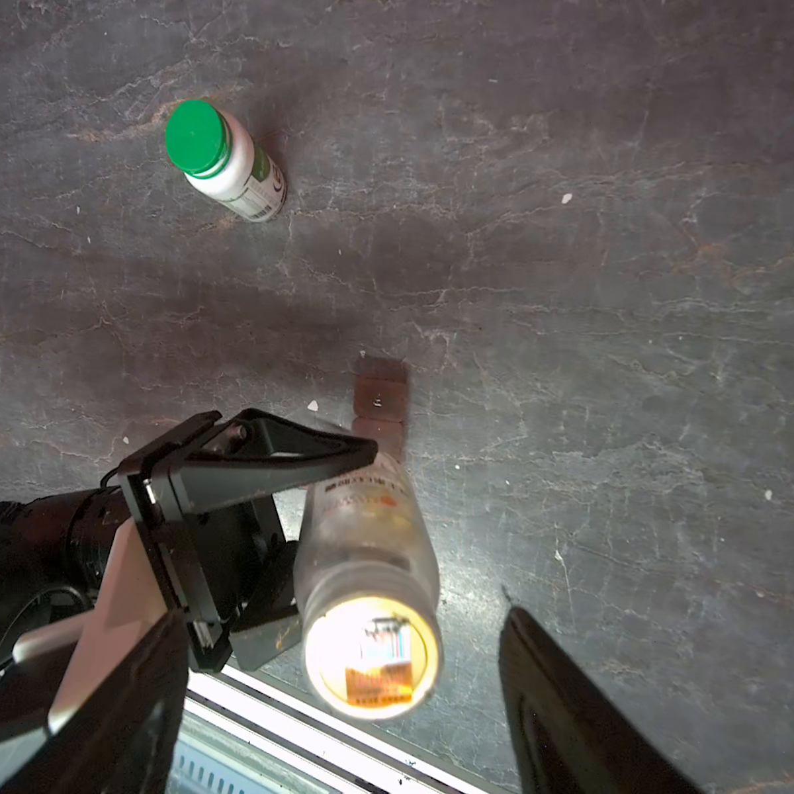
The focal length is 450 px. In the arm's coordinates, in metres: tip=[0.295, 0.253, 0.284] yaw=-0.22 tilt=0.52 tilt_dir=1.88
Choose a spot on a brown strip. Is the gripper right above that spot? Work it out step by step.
Brown strip: pixel (380, 401)
Spot straight below the gripper: (365, 574)
Error right in the image ≈ -0.036 m (measured parallel to the ground, though from here the point appears right of the landing spot)
Error up in the image ≈ 0.034 m
Image right, in the arm's axes = (cos(yaw), sin(yaw)) = (cos(-0.22), sin(-0.22)) = (0.976, -0.218)
Image up, in the arm's axes = (-sin(yaw), cos(yaw)) = (0.218, 0.976)
Move = error right * image right + error up * image up = -0.036 * (0.976, -0.218) + 0.034 * (0.218, 0.976) = (-0.028, 0.041) m
Goal = tip + move = (0.295, 0.253) + (-0.028, 0.041) = (0.267, 0.294) m
Distance to move = sqrt((-0.028)^2 + 0.041^2) = 0.050 m
Lined up (within 0.02 m)? 0.050 >= 0.02, so no
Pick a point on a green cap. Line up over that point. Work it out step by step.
Green cap: pixel (198, 135)
Spot straight below the gripper: (365, 574)
Error right in the image ≈ -0.132 m
Error up in the image ≈ 0.191 m
Image right, in the arm's axes = (cos(yaw), sin(yaw)) = (cos(-0.22), sin(-0.22)) = (0.976, -0.218)
Image up, in the arm's axes = (-sin(yaw), cos(yaw)) = (0.218, 0.976)
Move = error right * image right + error up * image up = -0.132 * (0.976, -0.218) + 0.191 * (0.218, 0.976) = (-0.087, 0.215) m
Goal = tip + move = (0.295, 0.253) + (-0.087, 0.215) = (0.208, 0.468) m
Distance to move = sqrt((-0.087)^2 + 0.215^2) = 0.232 m
Lined up to begin with (within 0.02 m)? 0.232 >= 0.02, so no
